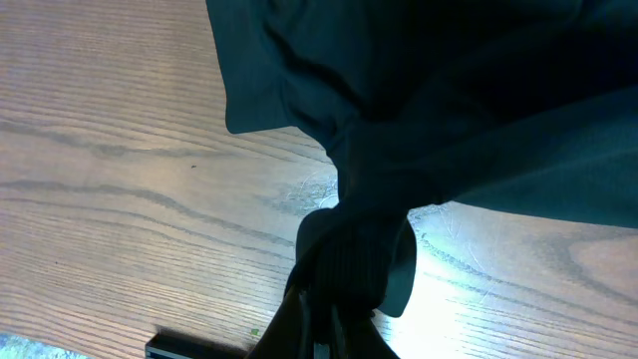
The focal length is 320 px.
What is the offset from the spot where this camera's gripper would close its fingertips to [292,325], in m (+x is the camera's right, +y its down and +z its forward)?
(-0.005, -0.004, -0.029)

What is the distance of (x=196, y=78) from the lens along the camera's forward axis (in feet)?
0.92

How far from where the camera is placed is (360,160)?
0.23m

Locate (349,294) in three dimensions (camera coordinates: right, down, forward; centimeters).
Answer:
(0.7, 3.0, 8.3)

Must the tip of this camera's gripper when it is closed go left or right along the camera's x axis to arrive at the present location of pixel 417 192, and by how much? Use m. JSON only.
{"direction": "right", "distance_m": 0.068}

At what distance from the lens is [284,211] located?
0.945ft

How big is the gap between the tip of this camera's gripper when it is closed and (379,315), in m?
0.22

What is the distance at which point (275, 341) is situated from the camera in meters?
0.06

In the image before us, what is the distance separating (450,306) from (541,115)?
0.544 feet

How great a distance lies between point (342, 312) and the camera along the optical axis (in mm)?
72

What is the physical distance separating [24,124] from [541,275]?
50.5cm

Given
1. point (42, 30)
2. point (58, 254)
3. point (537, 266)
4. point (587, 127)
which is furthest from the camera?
point (58, 254)

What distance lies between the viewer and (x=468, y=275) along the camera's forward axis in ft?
0.87

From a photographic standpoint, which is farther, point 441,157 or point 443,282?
point 443,282

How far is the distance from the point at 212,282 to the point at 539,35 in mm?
337

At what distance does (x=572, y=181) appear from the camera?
0.705 feet

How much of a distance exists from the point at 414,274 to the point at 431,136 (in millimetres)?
120

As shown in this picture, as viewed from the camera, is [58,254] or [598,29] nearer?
[598,29]

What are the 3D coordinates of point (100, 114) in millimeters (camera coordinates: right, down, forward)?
(-213, -63, 309)

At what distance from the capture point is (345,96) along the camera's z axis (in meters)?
0.24

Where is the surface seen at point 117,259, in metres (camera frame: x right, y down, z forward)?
(-0.217, 0.085, 0.341)

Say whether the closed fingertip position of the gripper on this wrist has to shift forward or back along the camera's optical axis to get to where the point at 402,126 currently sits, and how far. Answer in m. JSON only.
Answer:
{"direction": "forward", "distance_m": 0.136}

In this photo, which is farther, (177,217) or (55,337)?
(55,337)

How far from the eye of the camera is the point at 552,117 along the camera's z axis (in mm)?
206

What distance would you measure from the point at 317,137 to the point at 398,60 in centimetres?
8.3

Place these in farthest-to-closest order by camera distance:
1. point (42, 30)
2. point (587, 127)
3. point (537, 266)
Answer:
1. point (42, 30)
2. point (537, 266)
3. point (587, 127)

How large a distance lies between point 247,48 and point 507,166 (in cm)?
21.0
